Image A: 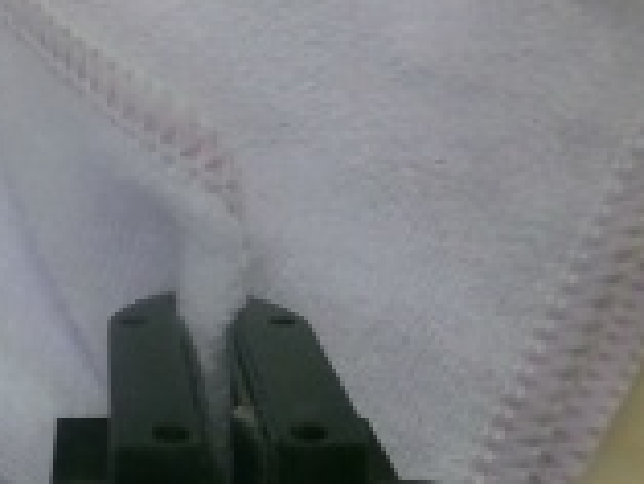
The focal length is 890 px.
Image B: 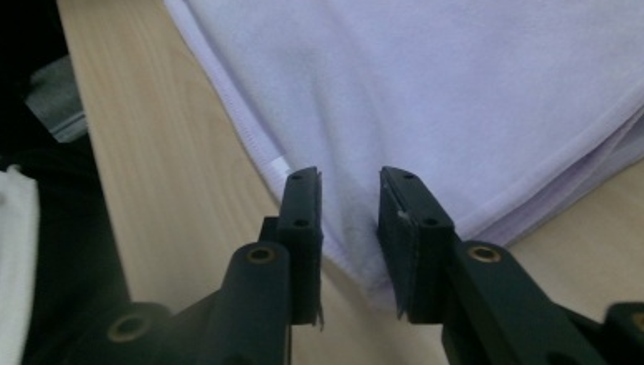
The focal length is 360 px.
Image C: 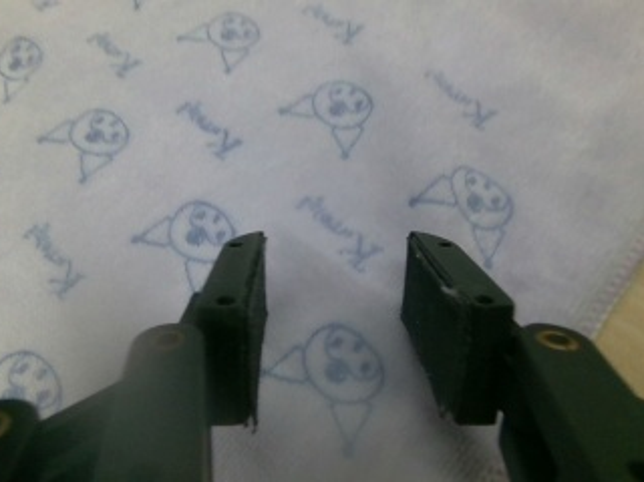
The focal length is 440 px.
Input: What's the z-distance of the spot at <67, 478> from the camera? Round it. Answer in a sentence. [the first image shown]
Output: The depth is 8 cm.
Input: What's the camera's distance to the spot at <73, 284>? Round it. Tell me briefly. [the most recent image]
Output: 13 cm.
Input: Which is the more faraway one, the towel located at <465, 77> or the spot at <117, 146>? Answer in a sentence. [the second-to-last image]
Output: That would be the spot at <117, 146>.
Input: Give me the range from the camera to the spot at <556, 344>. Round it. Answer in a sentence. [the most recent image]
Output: Its depth is about 7 cm.
